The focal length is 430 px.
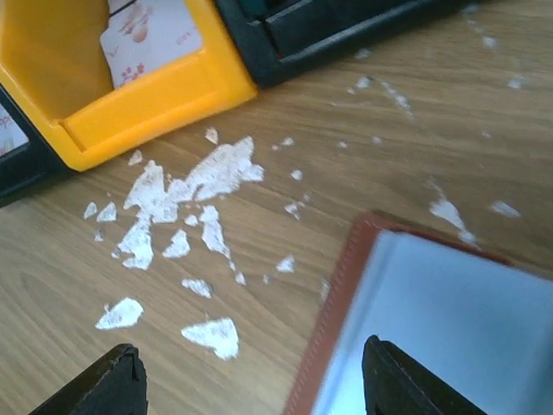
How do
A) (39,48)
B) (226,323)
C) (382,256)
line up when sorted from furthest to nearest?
(39,48) → (226,323) → (382,256)

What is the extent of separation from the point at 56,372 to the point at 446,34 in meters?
0.277

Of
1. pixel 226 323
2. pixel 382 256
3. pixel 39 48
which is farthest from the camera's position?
pixel 39 48

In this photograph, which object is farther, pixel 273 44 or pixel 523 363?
pixel 273 44

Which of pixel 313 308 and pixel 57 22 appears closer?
pixel 313 308

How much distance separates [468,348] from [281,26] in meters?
0.137

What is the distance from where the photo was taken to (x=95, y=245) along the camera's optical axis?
25.8 cm

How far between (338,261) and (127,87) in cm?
12.9

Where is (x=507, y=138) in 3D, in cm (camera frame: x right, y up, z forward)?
(8.6, 2.6, 16.3)

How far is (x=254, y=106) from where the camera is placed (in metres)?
0.223

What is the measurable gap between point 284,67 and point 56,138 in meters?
0.131

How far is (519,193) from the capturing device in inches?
6.18

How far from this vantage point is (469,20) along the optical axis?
180 millimetres

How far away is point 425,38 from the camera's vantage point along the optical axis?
0.187 metres

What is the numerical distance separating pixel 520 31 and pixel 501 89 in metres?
0.024

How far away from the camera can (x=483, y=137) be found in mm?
167

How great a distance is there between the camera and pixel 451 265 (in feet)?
0.501

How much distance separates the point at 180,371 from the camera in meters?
0.207

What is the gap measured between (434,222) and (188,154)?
135 mm

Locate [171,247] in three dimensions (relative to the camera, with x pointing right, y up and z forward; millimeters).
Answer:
(-57, -22, 228)

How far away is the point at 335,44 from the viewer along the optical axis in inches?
6.65

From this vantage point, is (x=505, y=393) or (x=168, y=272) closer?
(x=505, y=393)

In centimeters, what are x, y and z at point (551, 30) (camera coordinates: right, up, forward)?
(10.2, 6.6, 16.5)
